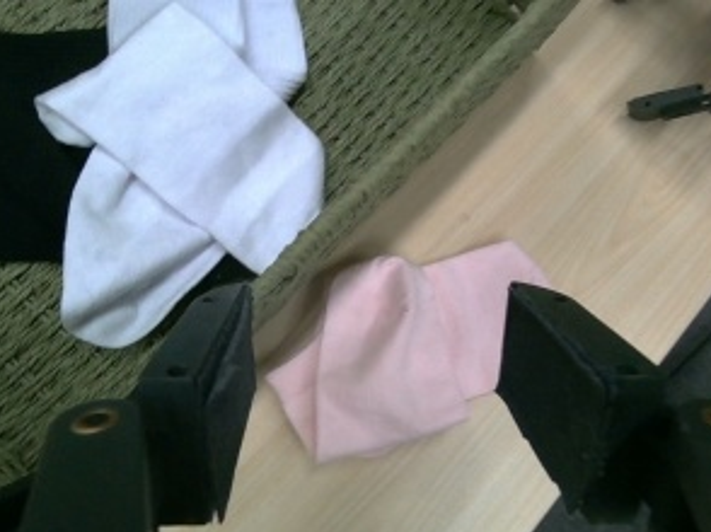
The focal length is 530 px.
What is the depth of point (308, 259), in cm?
18.2
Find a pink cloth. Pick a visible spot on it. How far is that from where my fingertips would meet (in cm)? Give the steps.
Where the fingertips would meet: at (374, 325), depth ~ 11.4 cm
Pink cloth: at (373, 388), depth ~ 26.2 cm
Ahead = object depth - fingertip depth = 26.2 - 11.4 = 14.8 cm
Right of the fingertips ~ 1.2 cm
Down from the fingertips ~ 4.1 cm
Total distance = sqrt(ahead**2 + right**2 + down**2) = sqrt(14.8**2 + 1.2**2 + 4.1**2) = 15.4 cm
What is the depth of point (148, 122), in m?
0.25
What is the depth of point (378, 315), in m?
0.27
